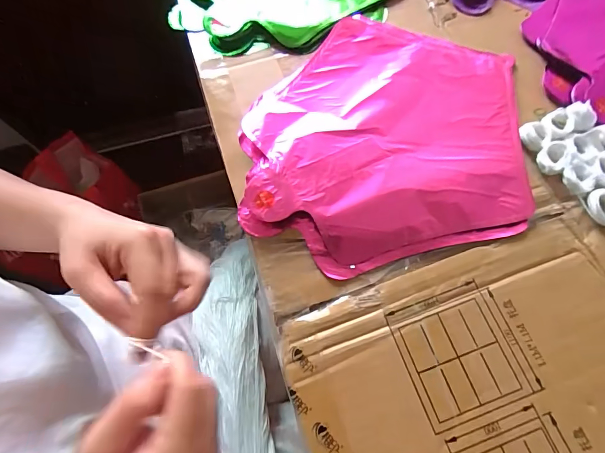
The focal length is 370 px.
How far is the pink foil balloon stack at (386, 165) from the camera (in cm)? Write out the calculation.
Endpoints: (240, 148), (522, 148)
Physical size: about 24.7 cm
Size in the image = 522 - 240 = 282 px
Depth = focal length * physical size / size in the image = 370 * 24.7 / 282 = 32.4 cm
